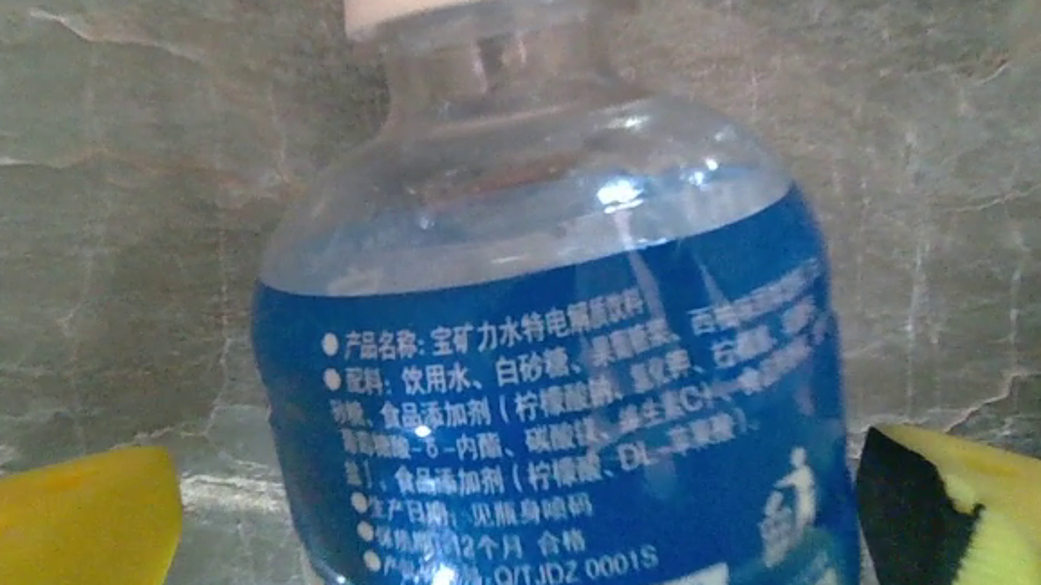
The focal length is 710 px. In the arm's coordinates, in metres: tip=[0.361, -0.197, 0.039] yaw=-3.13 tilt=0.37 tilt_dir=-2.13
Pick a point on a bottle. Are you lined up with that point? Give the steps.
Bottle: at (547, 336)
Where the gripper would land: (483, 388)
Gap right in the picture ≈ -0.005 m, ignoring height (the point only appears right of the landing spot because of the viewpoint)
Gap up in the picture ≈ 0.029 m
Picture right, in the arm's axes = (cos(yaw), sin(yaw)) = (cos(-3.13), sin(-3.13)) = (-1.000, -0.012)
Picture up, in the arm's axes = (-sin(yaw), cos(yaw)) = (0.012, -1.000)
Move = gap right × picture right + gap up × picture up = -0.005 × (-1.000, -0.012) + 0.029 × (0.012, -1.000) = (0.005, -0.029) m
Target = tip + move = (0.361, -0.197) + (0.005, -0.029) = (0.366, -0.226) m
Distance to move = √(0.005² + (-0.029)²) = 0.029 m
Lined up (within 0.02 m)? 0.029 ≥ 0.02, so no
